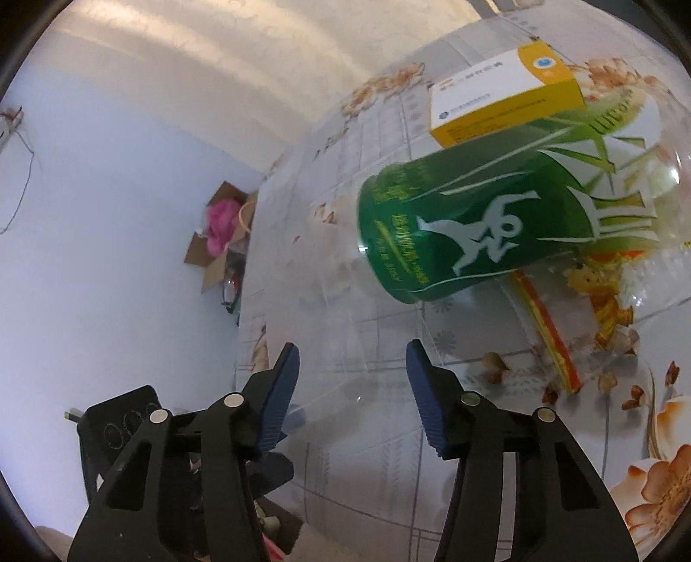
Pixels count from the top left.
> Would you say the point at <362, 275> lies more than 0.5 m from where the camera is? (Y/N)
N
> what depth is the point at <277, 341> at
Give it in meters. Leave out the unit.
0.250
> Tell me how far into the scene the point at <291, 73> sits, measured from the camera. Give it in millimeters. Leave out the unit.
772
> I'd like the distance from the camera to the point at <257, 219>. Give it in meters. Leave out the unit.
0.439
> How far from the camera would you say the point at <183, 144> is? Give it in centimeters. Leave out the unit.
83.5
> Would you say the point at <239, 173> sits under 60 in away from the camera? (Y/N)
Y
